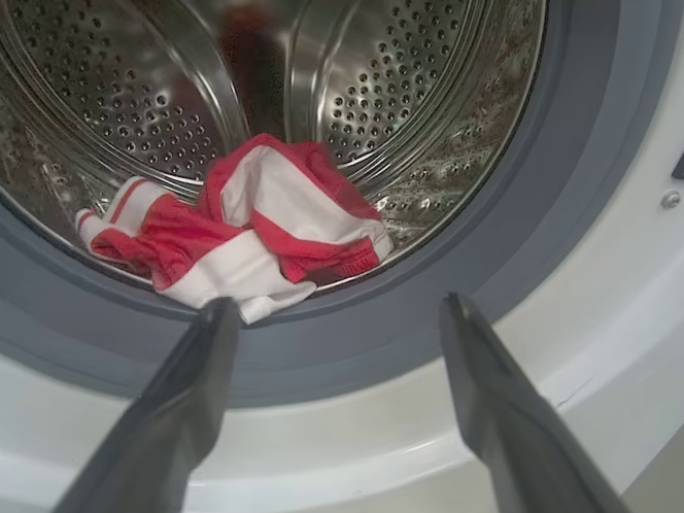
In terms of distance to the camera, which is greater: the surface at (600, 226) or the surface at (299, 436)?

surface at (299, 436)

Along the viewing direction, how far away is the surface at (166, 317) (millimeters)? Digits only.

299

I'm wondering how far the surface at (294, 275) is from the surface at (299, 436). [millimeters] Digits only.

97

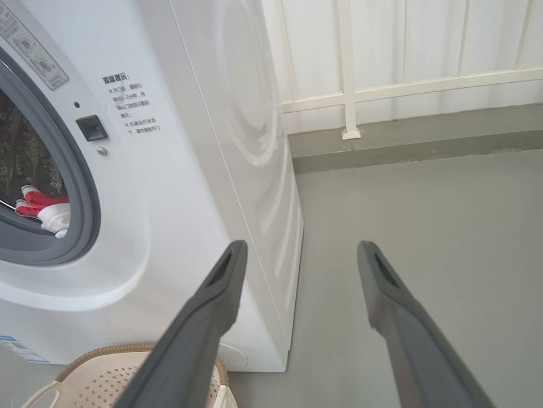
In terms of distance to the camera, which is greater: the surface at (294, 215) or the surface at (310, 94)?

surface at (310, 94)

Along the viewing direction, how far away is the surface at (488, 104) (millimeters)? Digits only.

1012

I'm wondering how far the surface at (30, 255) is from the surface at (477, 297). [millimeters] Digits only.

764

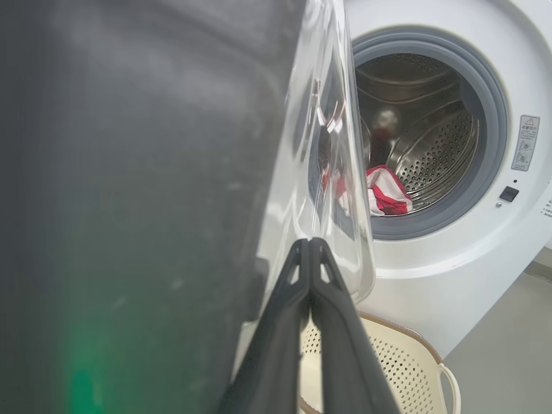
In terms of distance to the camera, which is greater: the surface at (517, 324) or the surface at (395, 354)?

surface at (517, 324)

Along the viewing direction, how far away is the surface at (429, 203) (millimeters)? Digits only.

510

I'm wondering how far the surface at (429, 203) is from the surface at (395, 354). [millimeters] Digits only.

332

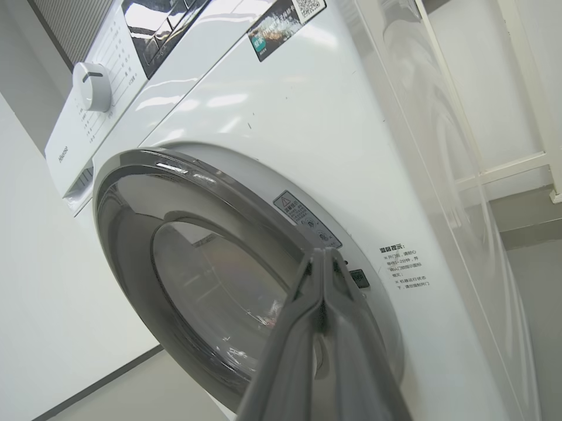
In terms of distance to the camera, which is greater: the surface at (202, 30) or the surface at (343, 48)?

surface at (202, 30)

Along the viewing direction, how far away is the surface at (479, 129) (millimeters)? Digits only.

875

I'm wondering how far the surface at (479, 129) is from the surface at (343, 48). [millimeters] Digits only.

945

